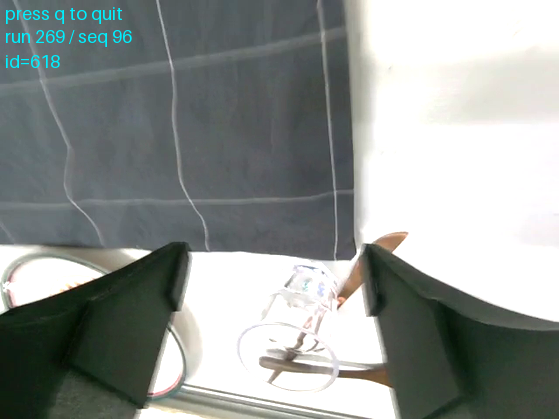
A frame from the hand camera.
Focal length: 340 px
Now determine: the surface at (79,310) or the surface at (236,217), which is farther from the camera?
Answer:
The surface at (236,217).
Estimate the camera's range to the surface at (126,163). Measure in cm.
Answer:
23.7 cm.
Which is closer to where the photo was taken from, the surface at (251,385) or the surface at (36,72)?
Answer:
The surface at (36,72).
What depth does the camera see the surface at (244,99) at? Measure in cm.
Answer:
20.1 cm.
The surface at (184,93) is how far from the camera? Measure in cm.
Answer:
20.9 cm.
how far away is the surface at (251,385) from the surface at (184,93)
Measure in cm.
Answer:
29.0 cm.
